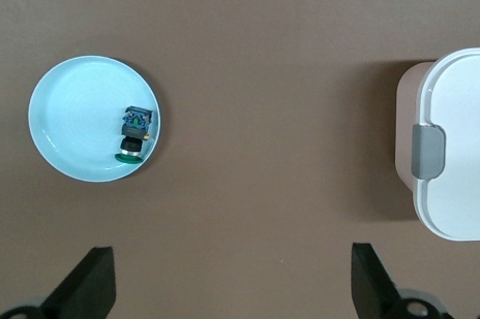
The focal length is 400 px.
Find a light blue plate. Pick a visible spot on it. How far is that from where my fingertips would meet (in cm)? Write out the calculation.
Where the fingertips would meet: at (235, 251), depth ≈ 16.4 cm
Light blue plate: at (82, 98), depth ≈ 57.8 cm
Forward = object depth - fingertip depth = 57.8 - 16.4 = 41.4 cm
Right of the fingertips ≈ -24.8 cm
Down from the fingertips ≈ -6.5 cm
Total distance = sqrt(forward^2 + right^2 + down^2) = sqrt(41.4^2 + (-24.8)^2 + (-6.5)^2) = 48.7 cm
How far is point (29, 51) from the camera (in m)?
0.566
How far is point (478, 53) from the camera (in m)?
0.454
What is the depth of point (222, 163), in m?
0.607
